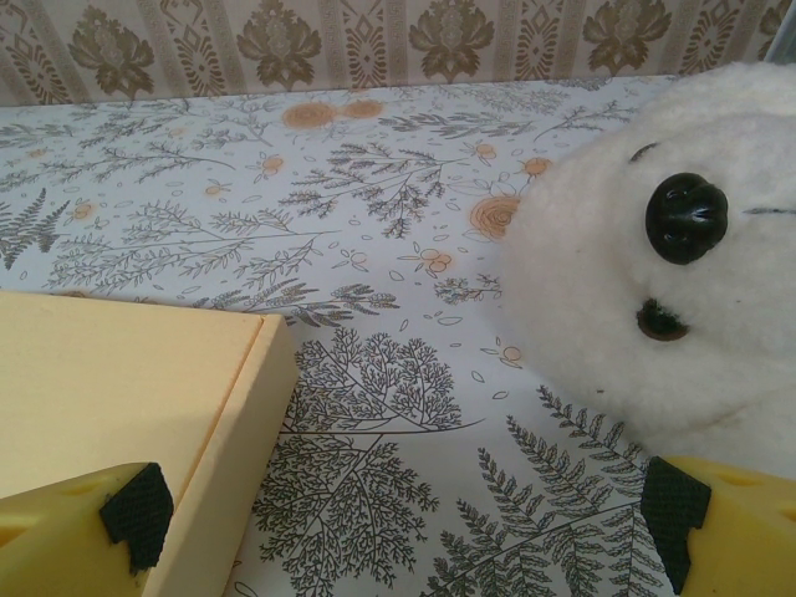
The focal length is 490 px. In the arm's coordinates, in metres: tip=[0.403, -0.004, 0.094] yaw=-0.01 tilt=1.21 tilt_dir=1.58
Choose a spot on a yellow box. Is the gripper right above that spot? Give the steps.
Yellow box: at (112, 384)
Spot straight below the gripper: (418, 590)
Offset right in the image ≈ -0.098 m
Offset up in the image ≈ 0.051 m
Image right, in the arm's axes = (cos(yaw), sin(yaw)) = (cos(-0.01), sin(-0.01)) = (1.000, -0.010)
Image up, in the arm's axes = (-sin(yaw), cos(yaw)) = (0.010, 1.000)
Move = offset right · image right + offset up · image up = -0.098 · (1.000, -0.010) + 0.051 · (0.010, 1.000) = (-0.097, 0.052) m
Goal = tip + move = (0.403, -0.004) + (-0.097, 0.052) = (0.306, 0.048) m
Length of the move = √((-0.097)² + 0.052²) = 0.110 m
Lined up (within 0.02 m)? 0.110 ≥ 0.02, so no
